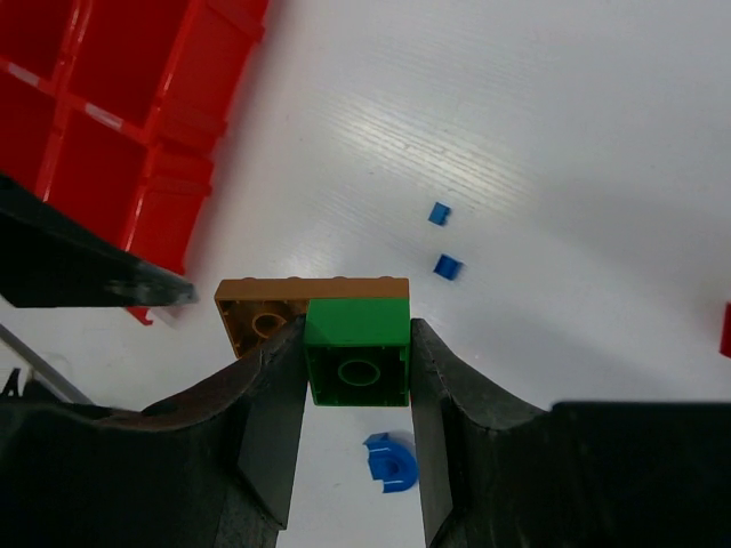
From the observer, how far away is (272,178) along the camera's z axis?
0.41m

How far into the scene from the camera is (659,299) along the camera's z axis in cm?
29.7

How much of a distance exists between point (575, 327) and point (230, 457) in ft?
0.98

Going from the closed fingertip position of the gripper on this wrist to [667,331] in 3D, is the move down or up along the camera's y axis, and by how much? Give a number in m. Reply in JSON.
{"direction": "down", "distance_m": 0.022}

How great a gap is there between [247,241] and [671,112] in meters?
0.35

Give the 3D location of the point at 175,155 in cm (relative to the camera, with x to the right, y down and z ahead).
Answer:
(-16.9, -9.8, 37.7)

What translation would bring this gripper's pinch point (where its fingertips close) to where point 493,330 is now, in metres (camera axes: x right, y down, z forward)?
(0.096, 0.026, 0.190)

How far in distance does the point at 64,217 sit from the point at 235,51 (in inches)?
11.04

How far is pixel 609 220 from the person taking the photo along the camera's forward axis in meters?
0.30

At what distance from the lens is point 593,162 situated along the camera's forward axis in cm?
30.7

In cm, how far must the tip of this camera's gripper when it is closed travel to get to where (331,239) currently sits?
24.4

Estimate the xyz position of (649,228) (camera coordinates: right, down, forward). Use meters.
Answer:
(0.183, -0.029, 0.297)

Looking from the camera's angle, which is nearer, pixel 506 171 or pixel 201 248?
pixel 506 171

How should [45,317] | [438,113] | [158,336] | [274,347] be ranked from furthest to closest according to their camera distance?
[45,317]
[158,336]
[438,113]
[274,347]

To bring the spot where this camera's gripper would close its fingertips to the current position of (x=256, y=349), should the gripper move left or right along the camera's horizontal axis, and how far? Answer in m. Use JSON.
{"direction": "left", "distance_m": 0.024}

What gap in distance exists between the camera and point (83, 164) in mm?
419

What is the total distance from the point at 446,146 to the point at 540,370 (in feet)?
0.60

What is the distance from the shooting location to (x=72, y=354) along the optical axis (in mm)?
527

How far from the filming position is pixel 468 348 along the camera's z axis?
347mm

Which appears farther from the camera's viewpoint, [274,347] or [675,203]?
[675,203]

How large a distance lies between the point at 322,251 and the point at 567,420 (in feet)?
1.19

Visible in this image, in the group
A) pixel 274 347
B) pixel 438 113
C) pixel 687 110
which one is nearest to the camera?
pixel 274 347

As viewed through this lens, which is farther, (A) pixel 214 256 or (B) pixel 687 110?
(A) pixel 214 256

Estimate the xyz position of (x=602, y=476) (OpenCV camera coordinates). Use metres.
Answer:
(0.016, 0.014, 0.031)

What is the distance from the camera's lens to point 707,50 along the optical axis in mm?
279

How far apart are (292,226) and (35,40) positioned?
33.3 cm

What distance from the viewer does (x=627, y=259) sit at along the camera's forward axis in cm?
30.3
